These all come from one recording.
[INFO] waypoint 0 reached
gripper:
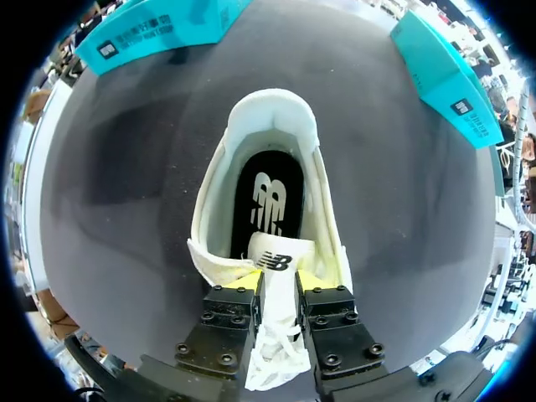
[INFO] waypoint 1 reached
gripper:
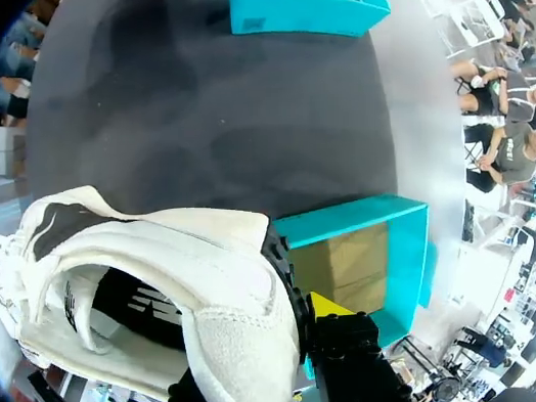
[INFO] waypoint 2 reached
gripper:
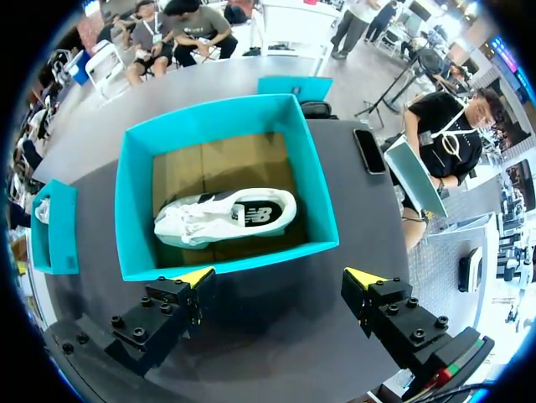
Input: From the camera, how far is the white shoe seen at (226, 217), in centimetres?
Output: Depth: 27.7 cm.
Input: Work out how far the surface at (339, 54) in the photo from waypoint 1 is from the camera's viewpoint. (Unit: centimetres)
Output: I'd estimate 38.9 cm.
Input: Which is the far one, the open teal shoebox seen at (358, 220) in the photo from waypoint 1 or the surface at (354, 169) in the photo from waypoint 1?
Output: The surface at (354, 169) in the photo from waypoint 1, it's more distant.
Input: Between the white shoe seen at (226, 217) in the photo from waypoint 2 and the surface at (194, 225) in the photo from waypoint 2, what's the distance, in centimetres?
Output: roughly 6.1 cm
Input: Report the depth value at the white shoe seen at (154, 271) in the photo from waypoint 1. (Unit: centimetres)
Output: About 6.5 cm from the camera.
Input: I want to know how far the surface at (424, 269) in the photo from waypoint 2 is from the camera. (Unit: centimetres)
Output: Around 130.0 cm.
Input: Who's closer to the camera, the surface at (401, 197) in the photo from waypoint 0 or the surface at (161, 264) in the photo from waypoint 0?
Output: Looks like the surface at (161, 264) in the photo from waypoint 0.
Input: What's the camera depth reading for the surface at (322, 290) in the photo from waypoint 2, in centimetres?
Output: Depth: 37.5 cm.
